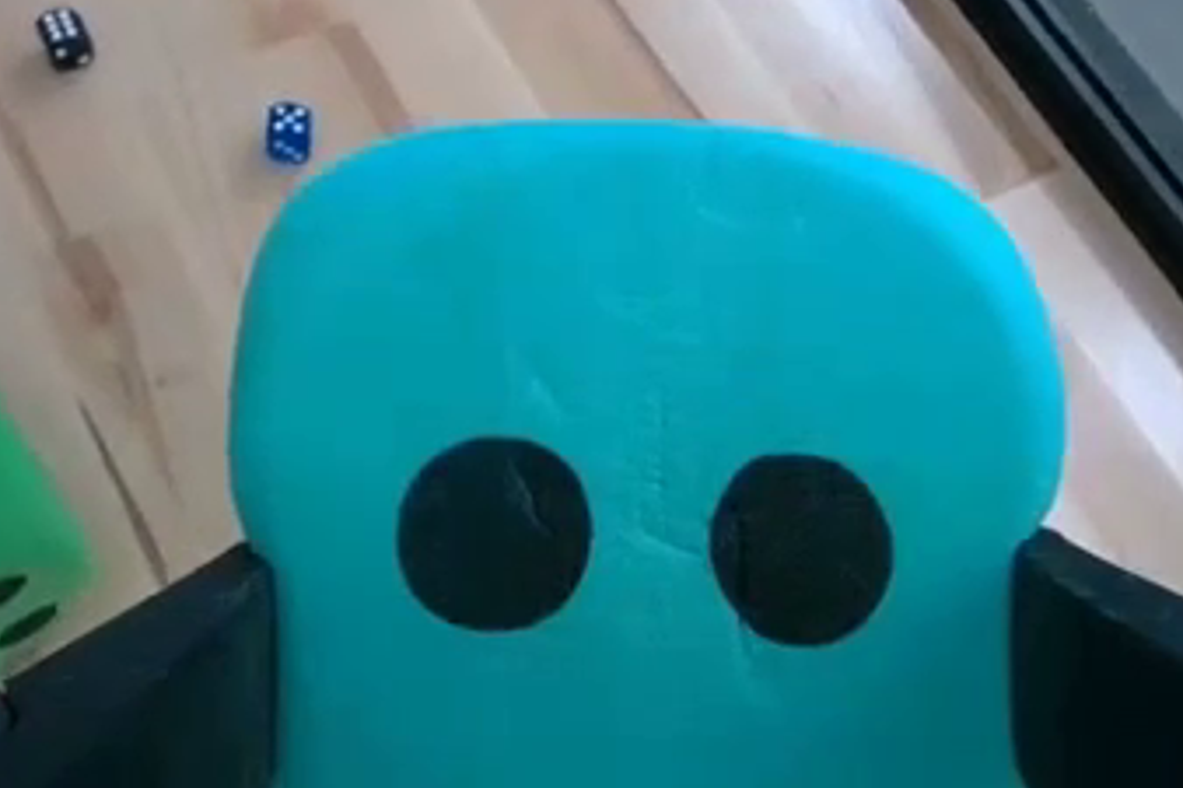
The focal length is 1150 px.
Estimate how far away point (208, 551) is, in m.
0.314
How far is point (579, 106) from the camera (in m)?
0.400
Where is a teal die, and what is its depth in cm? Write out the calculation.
Location: (649, 555)
Endpoints: (256, 547), (1008, 574)
Size in the image = sqrt((1008 - 256)^2 + (574 - 547)^2) = 752 px
True size ≈ 6.6 cm
Distance = focal length * true size / size in the image = 1150 * 6.6 / 752 = 10.1 cm
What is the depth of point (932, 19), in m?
0.451
